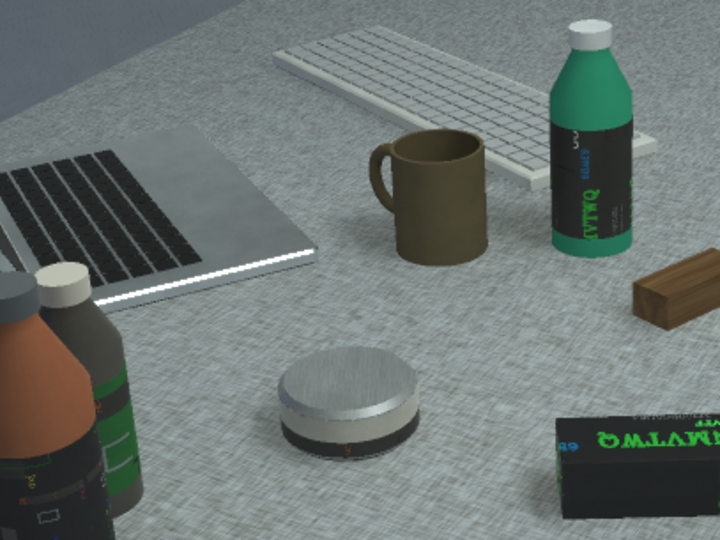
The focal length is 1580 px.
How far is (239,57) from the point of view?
5.379ft

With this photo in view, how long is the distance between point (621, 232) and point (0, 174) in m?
0.54

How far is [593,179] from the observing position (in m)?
1.13

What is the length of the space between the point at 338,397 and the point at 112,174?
47.4 centimetres

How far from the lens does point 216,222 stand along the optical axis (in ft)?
4.04

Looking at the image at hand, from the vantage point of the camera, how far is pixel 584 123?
3.654ft

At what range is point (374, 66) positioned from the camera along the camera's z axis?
5.021 feet

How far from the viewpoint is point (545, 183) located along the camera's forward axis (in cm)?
127.4

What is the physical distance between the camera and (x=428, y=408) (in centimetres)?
98.5

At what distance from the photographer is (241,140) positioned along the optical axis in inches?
55.99

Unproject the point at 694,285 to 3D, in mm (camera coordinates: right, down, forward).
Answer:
(221, 10, 1055)

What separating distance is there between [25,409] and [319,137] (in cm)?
71.0

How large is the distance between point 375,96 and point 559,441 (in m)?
0.65

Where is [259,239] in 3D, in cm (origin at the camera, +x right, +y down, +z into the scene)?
(-7.7, -2.3, 119.8)
